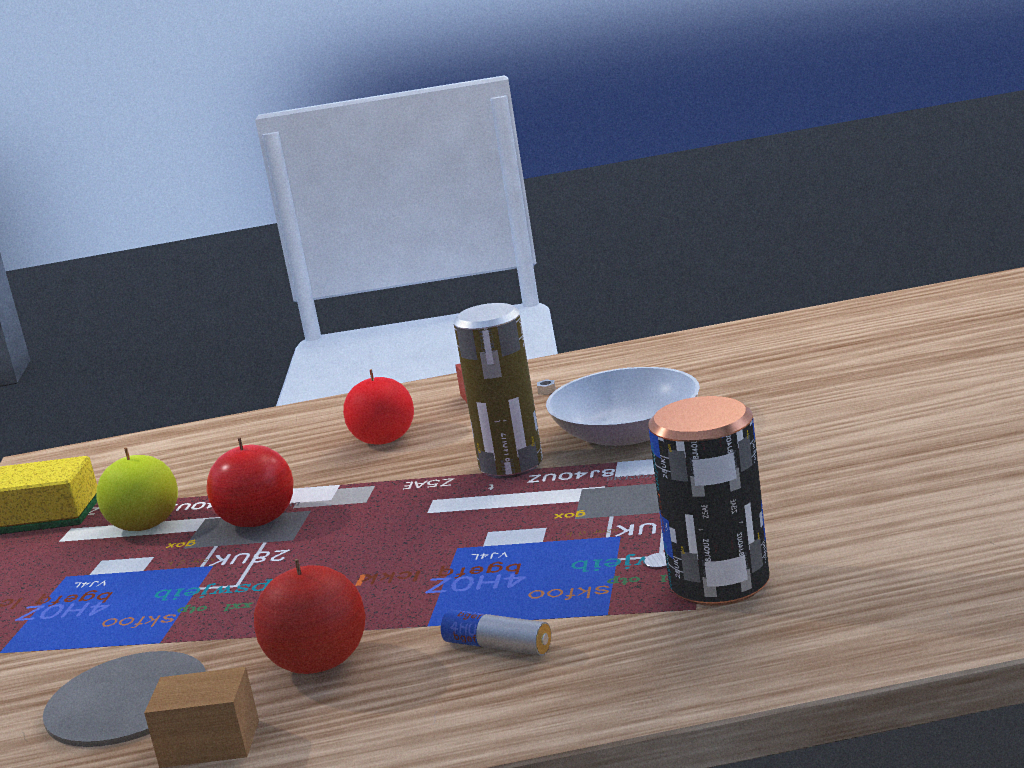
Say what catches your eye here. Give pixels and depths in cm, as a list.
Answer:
- coin (656,561): 102.0 cm
- can (709,499): 92.4 cm

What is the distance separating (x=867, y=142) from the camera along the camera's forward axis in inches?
211.45

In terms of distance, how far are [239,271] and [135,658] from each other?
4093mm

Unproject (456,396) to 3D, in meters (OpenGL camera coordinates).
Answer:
(-0.052, -0.012, -1.395)

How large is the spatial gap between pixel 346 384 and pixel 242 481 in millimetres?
1165

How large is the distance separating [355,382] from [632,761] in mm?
1525

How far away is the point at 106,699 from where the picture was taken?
954 millimetres

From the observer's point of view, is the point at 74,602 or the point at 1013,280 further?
the point at 1013,280

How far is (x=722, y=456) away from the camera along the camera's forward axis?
91.5cm

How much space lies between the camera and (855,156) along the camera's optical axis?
5197mm

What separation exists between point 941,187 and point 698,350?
3474 mm

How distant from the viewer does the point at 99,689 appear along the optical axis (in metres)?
0.97

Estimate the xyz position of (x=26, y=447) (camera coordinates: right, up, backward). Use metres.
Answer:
(-1.195, -0.156, -3.659)

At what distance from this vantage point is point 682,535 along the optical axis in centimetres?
94.1

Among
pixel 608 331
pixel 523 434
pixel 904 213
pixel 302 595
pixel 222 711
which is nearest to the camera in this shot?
pixel 222 711

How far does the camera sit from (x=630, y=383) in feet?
4.25

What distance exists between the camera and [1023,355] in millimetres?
1275

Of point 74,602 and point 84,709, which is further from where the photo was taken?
point 74,602
